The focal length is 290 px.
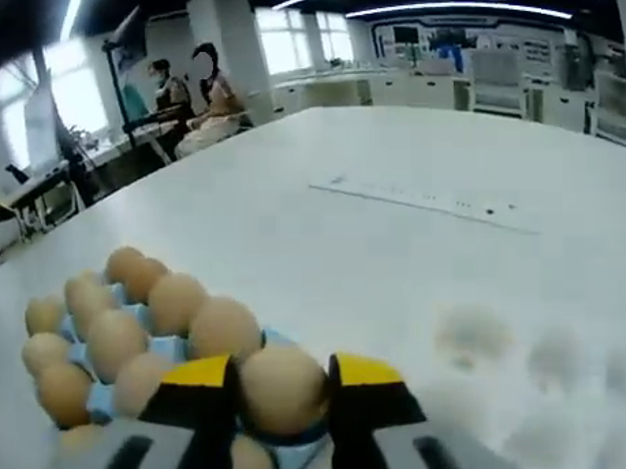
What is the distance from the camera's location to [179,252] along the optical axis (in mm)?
290

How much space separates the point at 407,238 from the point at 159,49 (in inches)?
197.65

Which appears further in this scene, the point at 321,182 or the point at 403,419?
the point at 321,182

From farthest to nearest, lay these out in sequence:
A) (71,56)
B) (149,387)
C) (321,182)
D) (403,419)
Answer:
(71,56), (321,182), (149,387), (403,419)

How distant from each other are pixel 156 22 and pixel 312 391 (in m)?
5.317

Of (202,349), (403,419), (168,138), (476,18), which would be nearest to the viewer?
(403,419)

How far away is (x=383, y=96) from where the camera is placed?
2287mm

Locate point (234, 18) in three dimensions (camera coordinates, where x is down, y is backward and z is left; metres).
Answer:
(-3.197, -3.240, 1.073)

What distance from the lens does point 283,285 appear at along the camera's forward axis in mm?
226

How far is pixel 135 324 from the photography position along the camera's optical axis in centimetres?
13.1

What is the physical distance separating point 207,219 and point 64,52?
461.3 cm

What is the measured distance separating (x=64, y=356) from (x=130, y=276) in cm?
8.1

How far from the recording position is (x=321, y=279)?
22.5cm

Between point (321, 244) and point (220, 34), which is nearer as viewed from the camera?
point (321, 244)

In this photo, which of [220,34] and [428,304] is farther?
[220,34]

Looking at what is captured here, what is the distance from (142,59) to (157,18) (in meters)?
3.608

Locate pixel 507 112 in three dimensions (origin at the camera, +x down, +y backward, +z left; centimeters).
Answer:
(-88.6, -166.4, -150.7)

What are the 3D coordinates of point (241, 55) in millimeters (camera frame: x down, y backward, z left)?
(-2654, -3552, 1002)

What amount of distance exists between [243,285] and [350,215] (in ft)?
0.446

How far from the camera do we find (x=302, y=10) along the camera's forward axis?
4.896 metres

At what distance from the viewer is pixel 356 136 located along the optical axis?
0.568 m

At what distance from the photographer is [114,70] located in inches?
48.45

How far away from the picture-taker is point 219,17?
120.19 inches
